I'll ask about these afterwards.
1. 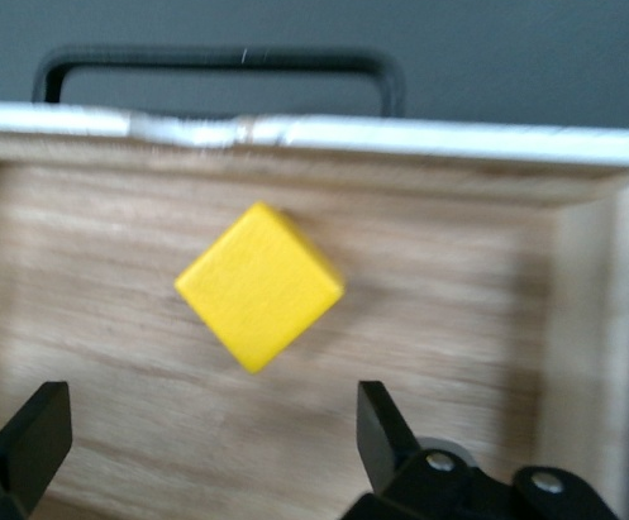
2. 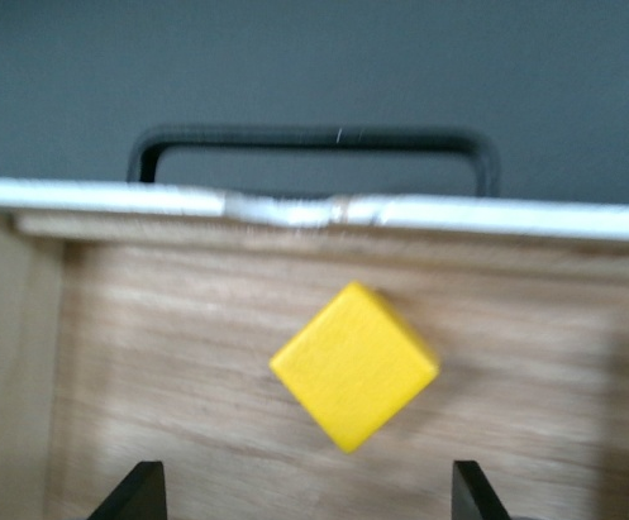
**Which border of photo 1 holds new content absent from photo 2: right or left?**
right

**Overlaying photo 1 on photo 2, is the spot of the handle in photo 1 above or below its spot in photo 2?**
above

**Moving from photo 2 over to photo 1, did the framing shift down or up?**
down

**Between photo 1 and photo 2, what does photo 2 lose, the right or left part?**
right

